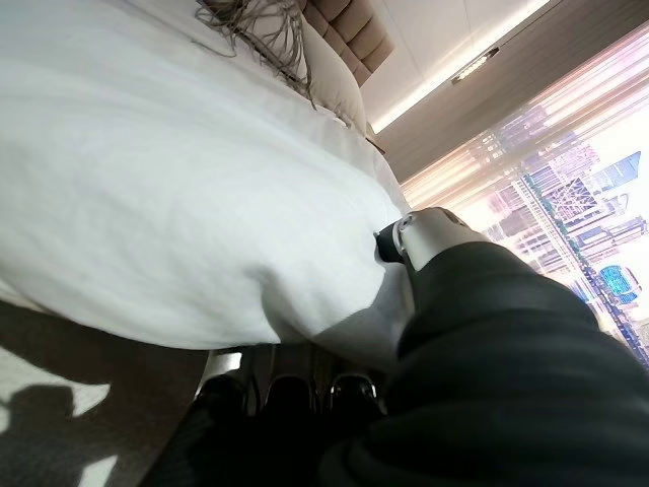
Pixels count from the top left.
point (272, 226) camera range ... 9 centimeters
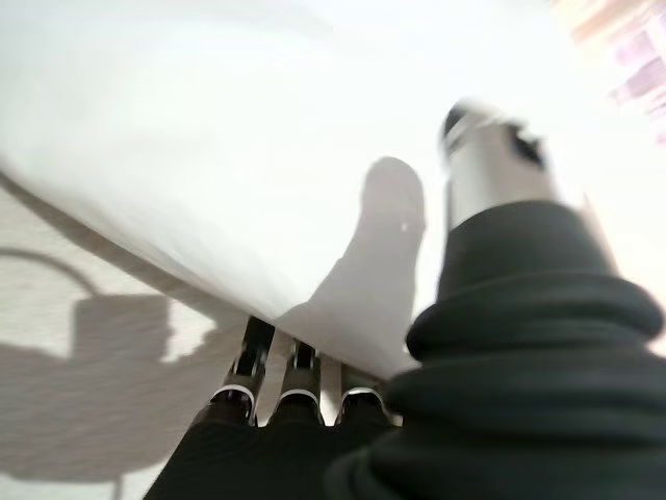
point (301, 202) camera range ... 13 centimeters
